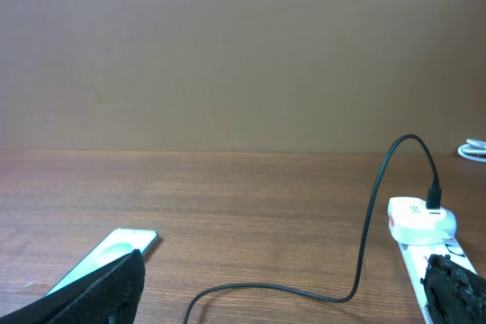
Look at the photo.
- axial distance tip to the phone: 227 millimetres
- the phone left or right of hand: Left
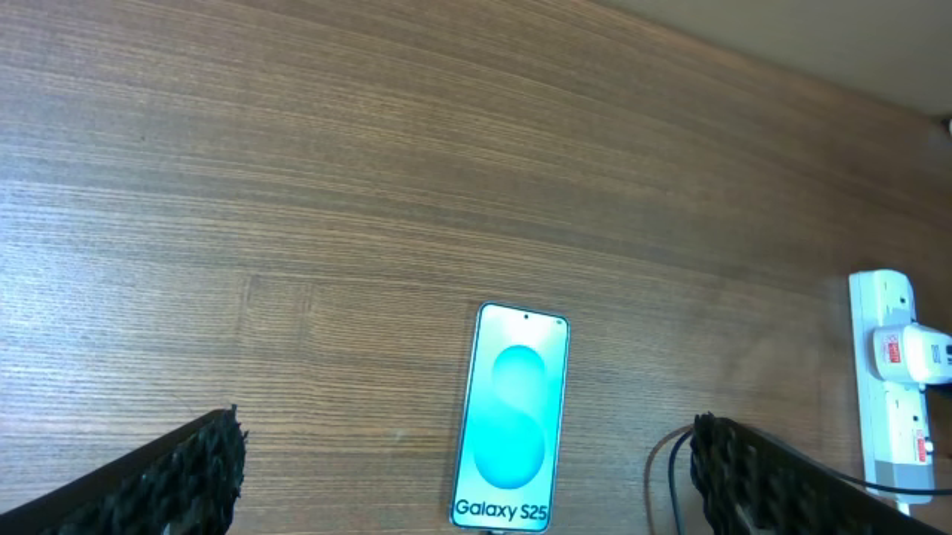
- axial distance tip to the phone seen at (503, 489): 149 millimetres
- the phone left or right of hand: Right
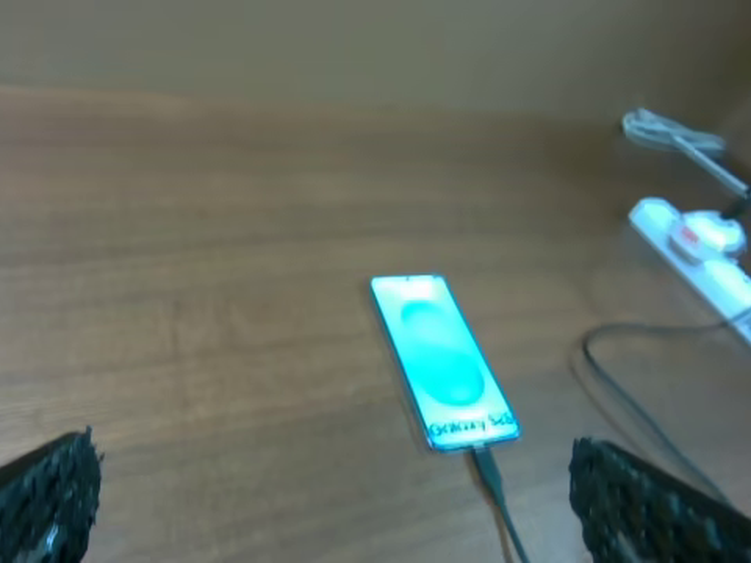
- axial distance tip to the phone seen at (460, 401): 203 millimetres
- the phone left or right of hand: Right
